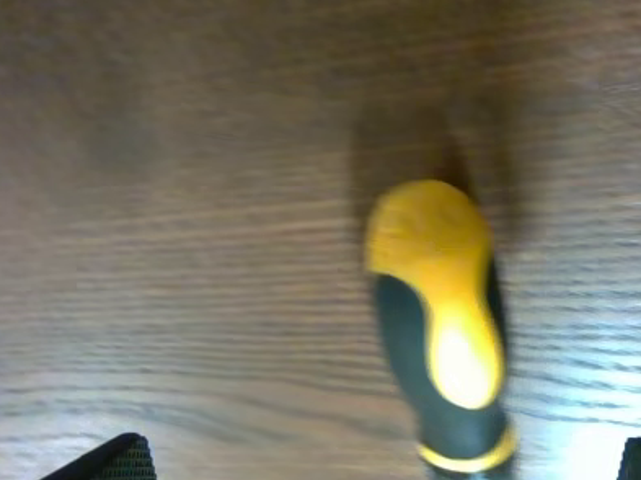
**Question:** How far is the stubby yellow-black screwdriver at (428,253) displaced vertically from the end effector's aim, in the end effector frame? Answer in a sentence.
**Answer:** The TCP, moving up or down in the tool frame to center on the stubby yellow-black screwdriver at (428,253), needs to go 0.030 m up.

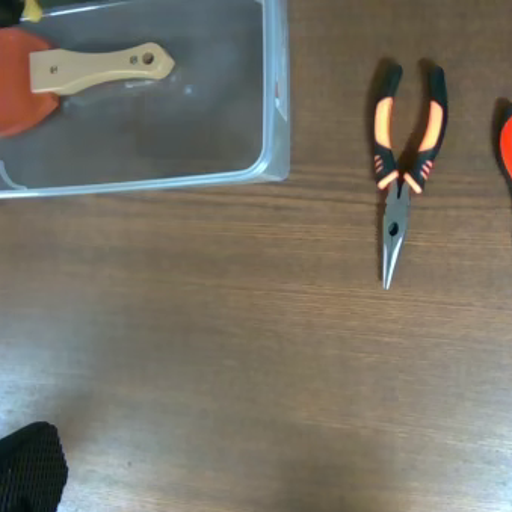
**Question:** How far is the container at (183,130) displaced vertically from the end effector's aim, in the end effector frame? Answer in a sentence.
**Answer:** The TCP, moving up or down in the tool frame to center on the container at (183,130), needs to go 0.006 m up.

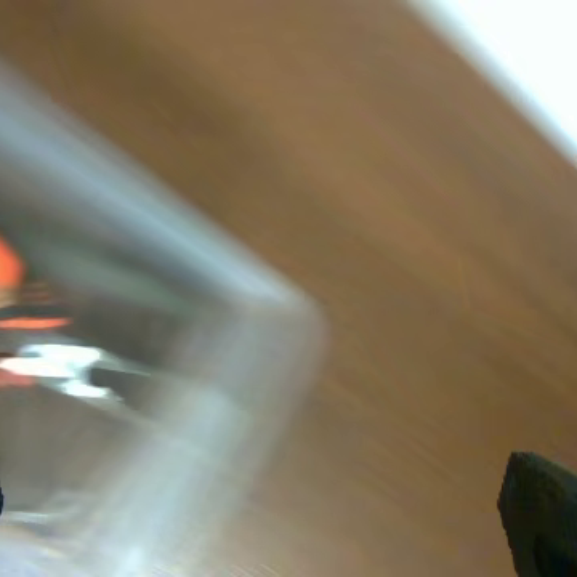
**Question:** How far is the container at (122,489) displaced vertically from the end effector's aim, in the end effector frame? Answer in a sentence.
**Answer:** The TCP, moving up or down in the tool frame to center on the container at (122,489), needs to go 0.145 m down.

